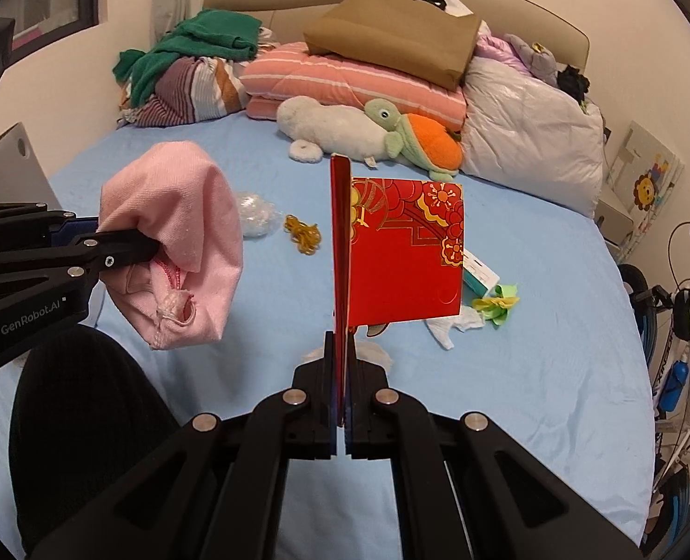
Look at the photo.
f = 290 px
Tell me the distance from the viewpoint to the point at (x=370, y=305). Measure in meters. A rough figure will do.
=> 0.17 m
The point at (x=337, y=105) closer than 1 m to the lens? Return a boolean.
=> true
